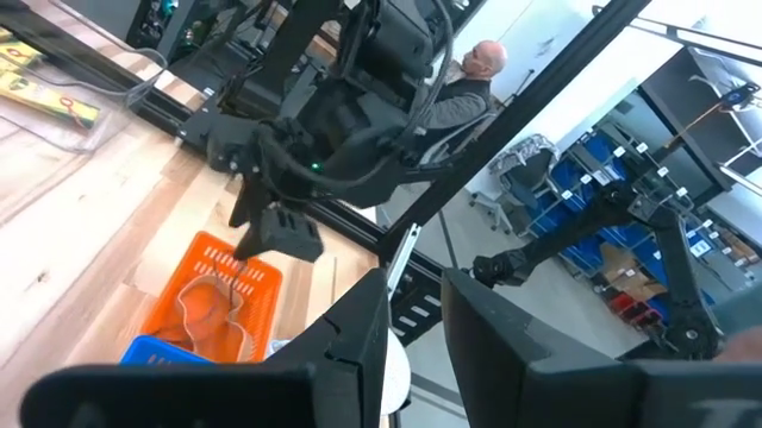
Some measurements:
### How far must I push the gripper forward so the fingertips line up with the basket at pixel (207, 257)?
0.32 m

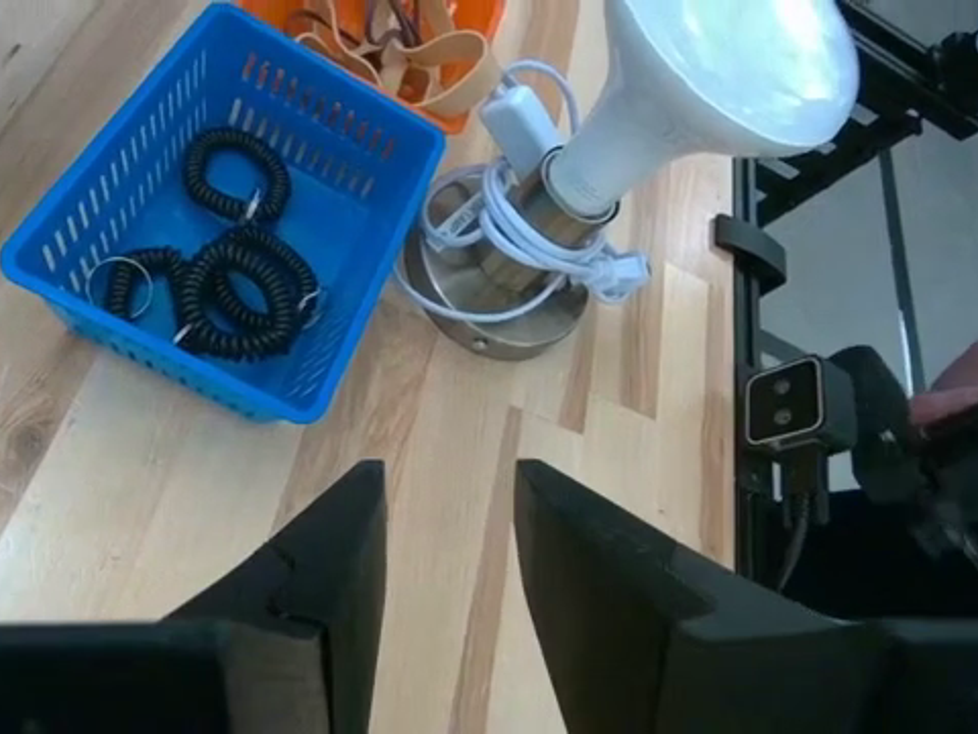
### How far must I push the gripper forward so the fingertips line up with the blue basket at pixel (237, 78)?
0.22 m

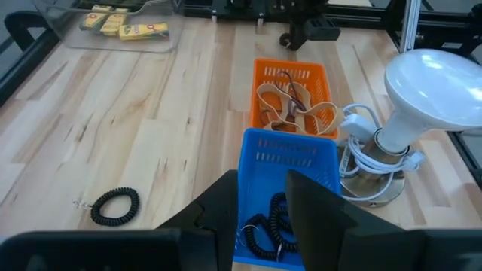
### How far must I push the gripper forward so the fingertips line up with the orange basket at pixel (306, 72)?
0.32 m

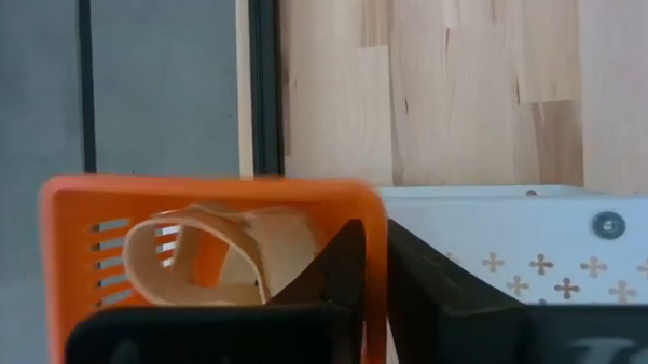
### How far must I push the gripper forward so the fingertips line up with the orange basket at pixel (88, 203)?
0.02 m

